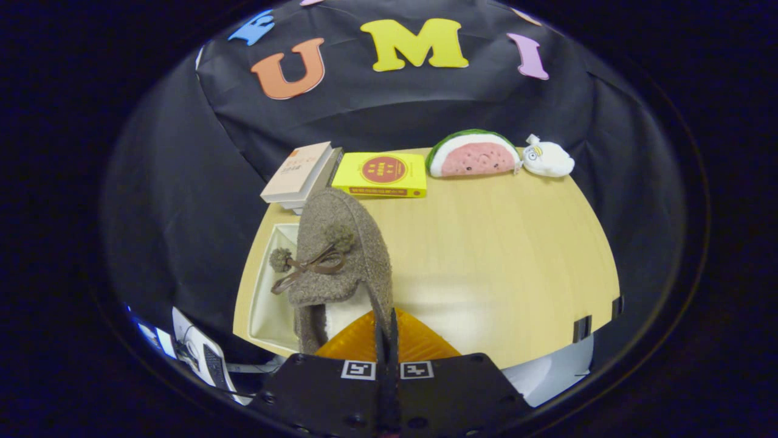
1. Compute the real length of the yellow book at (377, 174).
0.27 m.
